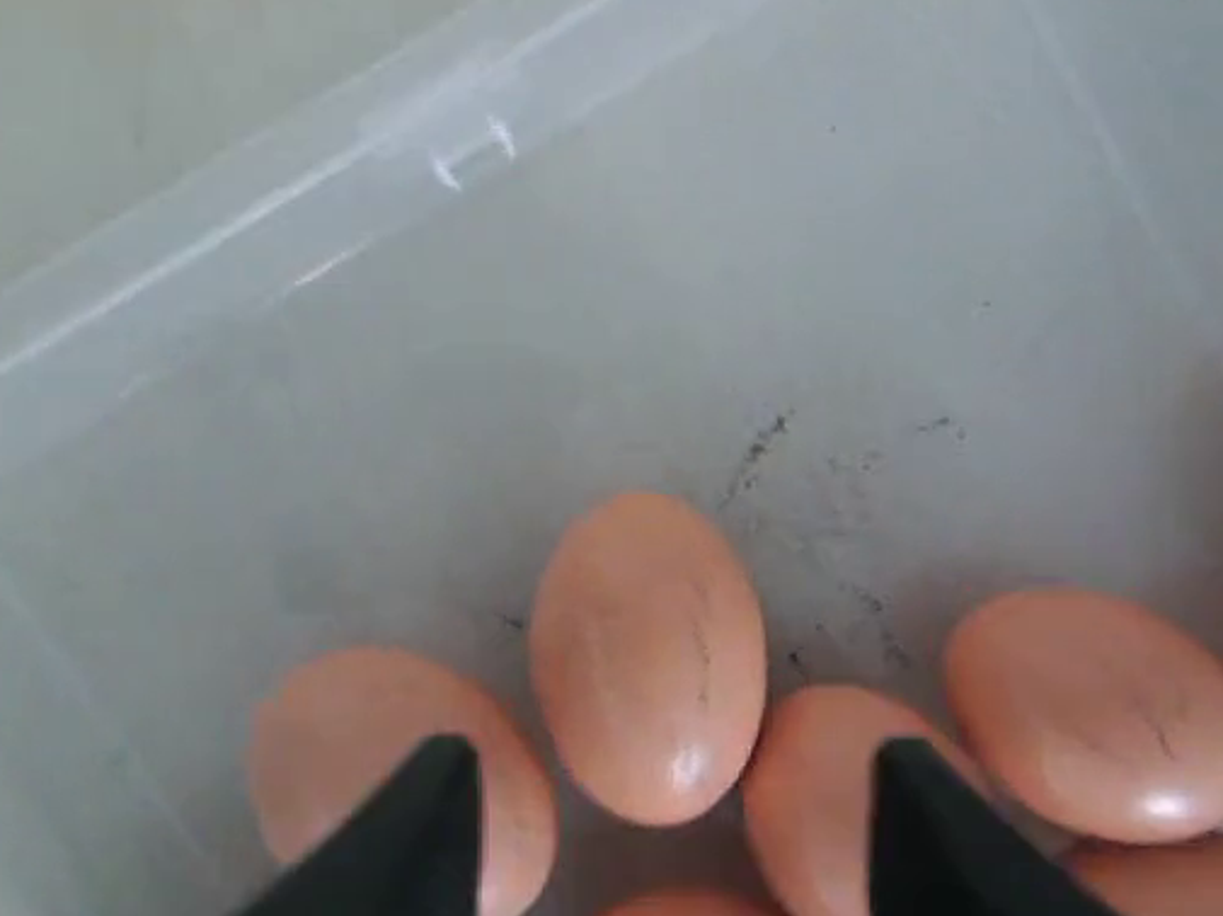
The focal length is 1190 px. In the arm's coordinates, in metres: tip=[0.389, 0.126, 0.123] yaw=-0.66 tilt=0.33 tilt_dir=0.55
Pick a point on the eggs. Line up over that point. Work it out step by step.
Eggs: pixel (650, 660)
Spot straight below the gripper: (630, 673)
Offset right in the image ≈ 0.003 m
Offset up in the image ≈ 0.002 m
Image right, in the arm's axes = (cos(yaw), sin(yaw)) = (cos(-0.66), sin(-0.66)) = (0.790, -0.613)
Image up, in the arm's axes = (-sin(yaw), cos(yaw)) = (0.613, 0.790)
Move = offset right * image right + offset up * image up = 0.003 * (0.790, -0.613) + 0.002 * (0.613, 0.790) = (0.004, 0.000) m
New position = tip + move = (0.389, 0.126) + (0.004, 0.000) = (0.393, 0.126) m
Distance to move = sqrt(0.004^2 + 0.000^2) = 0.004 m
Already lined up (within 0.02 m)? 0.004 < 0.02, so yes
